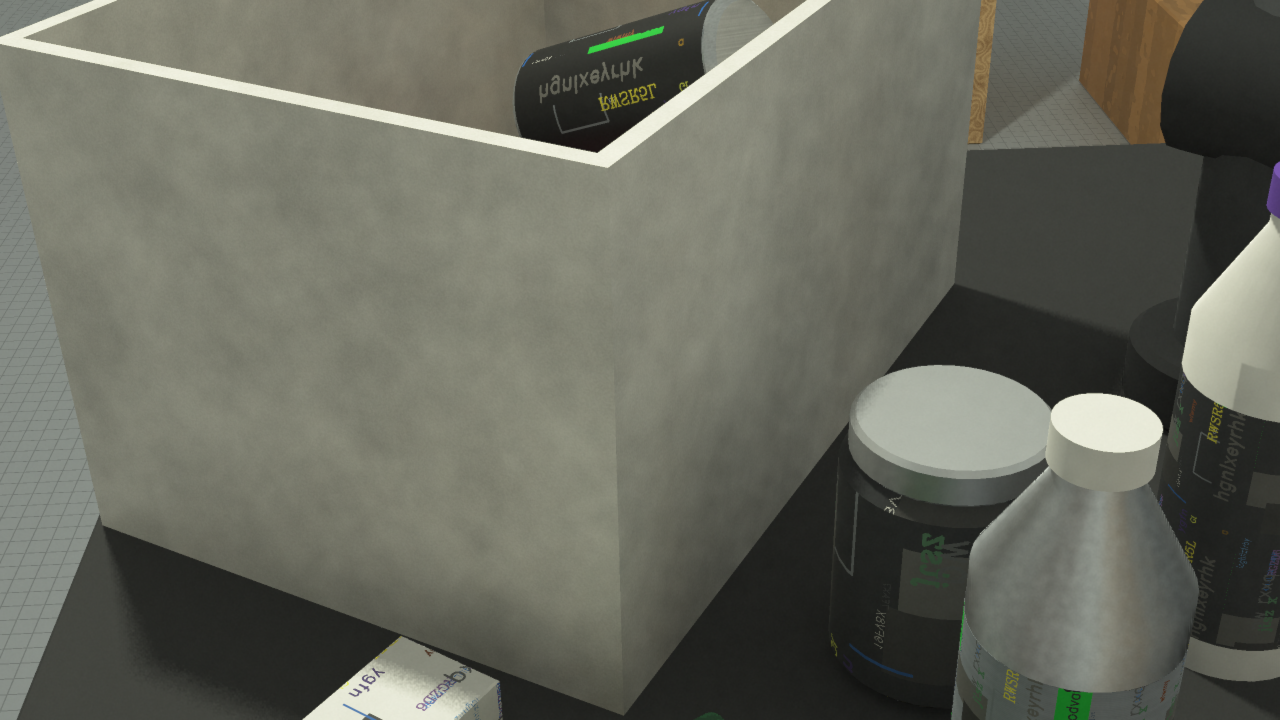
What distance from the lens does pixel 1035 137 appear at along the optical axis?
3.364 meters

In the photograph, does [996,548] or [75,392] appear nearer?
[996,548]

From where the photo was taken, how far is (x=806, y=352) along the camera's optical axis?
0.677 metres

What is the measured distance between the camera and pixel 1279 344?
53.1 cm

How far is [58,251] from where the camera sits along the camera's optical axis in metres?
0.620

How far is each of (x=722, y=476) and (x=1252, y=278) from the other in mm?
208

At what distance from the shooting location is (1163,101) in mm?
687

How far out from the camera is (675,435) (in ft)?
1.867

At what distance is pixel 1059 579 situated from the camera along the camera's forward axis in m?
0.440

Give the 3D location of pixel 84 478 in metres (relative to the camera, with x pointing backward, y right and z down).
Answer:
(-2.330, -0.816, 0.174)

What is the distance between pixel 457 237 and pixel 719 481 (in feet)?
0.534

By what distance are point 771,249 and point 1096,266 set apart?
0.344 m

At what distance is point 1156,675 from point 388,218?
0.278 meters

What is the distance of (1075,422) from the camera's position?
0.438 meters

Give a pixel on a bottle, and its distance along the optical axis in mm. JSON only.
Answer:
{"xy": [1080, 582], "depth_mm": 438}

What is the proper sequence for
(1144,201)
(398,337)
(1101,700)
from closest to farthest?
(1101,700), (398,337), (1144,201)

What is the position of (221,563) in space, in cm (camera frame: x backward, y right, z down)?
(-66.5, -17.5, 8.5)
